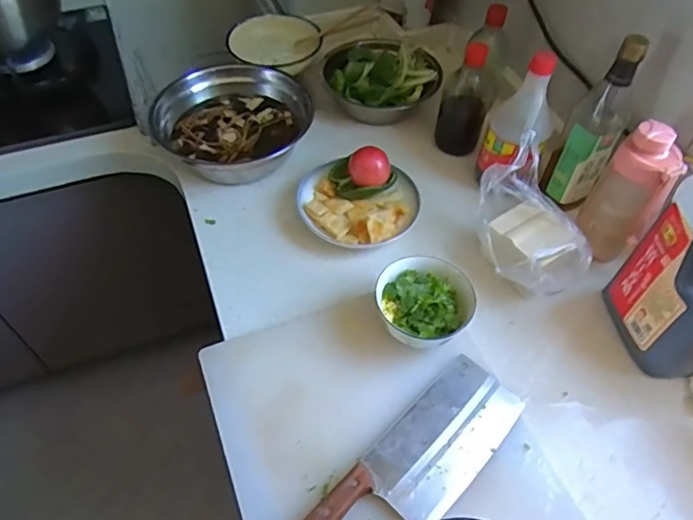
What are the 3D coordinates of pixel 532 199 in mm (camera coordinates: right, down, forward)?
(246, -80, 711)

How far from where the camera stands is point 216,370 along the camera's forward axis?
1.997 feet

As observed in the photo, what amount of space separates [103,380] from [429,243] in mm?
1109

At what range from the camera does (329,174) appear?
2.610ft

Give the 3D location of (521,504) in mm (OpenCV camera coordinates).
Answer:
(176, 246, 540)

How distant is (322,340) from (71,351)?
109.1 cm

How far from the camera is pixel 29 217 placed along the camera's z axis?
1043 mm

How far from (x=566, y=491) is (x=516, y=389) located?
116 mm

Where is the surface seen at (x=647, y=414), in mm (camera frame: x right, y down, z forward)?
(351, 180, 631)

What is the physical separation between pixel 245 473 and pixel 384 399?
0.559ft

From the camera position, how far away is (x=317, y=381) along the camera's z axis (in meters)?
0.617

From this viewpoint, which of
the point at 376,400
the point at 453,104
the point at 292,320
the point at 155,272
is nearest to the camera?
the point at 376,400

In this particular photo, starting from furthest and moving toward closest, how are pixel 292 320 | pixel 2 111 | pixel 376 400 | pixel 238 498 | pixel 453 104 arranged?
pixel 2 111 → pixel 453 104 → pixel 292 320 → pixel 376 400 → pixel 238 498

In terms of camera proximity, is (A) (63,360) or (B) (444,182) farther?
(A) (63,360)

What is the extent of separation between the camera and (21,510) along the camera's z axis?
131.3 centimetres

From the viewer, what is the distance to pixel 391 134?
0.926 metres

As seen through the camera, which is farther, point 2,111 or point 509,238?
point 2,111

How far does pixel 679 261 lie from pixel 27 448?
1.522 meters

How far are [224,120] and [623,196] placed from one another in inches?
23.78

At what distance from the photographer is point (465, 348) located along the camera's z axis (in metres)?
0.646

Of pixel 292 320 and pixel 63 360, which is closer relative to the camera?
pixel 292 320

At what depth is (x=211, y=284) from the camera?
2.286ft

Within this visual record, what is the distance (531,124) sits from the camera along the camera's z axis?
28.25 inches
